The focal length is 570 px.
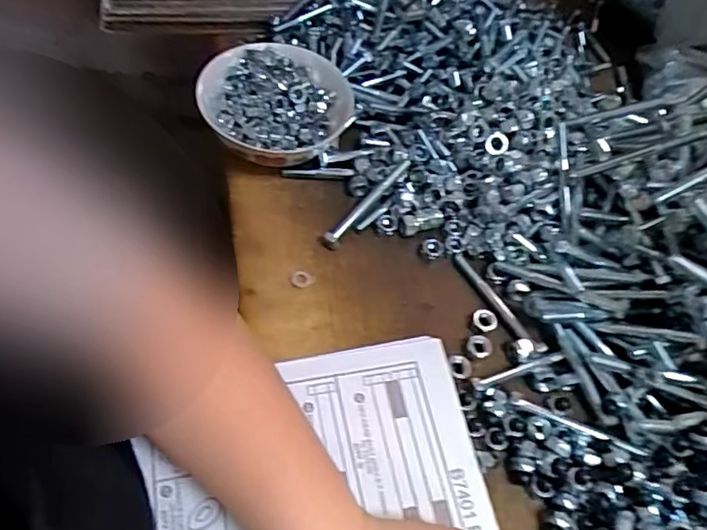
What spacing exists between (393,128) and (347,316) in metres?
0.210

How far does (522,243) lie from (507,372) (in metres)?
0.116

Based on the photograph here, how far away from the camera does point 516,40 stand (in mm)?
599

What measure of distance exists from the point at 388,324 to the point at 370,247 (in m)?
0.075

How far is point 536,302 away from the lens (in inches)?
18.13

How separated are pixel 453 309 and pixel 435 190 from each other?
0.359ft

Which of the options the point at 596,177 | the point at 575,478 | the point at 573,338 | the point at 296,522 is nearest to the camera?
the point at 296,522

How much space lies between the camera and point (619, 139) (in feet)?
1.769

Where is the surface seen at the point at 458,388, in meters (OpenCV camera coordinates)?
(0.078, 0.092, 0.428)

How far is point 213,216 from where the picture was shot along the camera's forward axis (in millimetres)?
1099

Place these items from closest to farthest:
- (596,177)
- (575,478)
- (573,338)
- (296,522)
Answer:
(296,522)
(575,478)
(573,338)
(596,177)

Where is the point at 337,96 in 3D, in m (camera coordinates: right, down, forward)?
(-0.015, -0.156, 0.531)

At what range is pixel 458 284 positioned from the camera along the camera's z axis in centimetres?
48.4

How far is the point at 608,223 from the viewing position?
485 millimetres

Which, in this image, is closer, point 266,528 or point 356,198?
point 266,528

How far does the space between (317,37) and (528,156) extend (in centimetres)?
23.4

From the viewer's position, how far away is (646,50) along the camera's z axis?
2.181ft

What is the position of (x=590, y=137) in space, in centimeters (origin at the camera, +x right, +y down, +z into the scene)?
(22.3, -12.0, 54.1)

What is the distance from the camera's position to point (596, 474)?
390mm

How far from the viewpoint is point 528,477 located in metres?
0.397

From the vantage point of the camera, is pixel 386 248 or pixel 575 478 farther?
pixel 386 248

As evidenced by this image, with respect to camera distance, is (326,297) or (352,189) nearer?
(326,297)

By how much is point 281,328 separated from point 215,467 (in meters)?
0.153
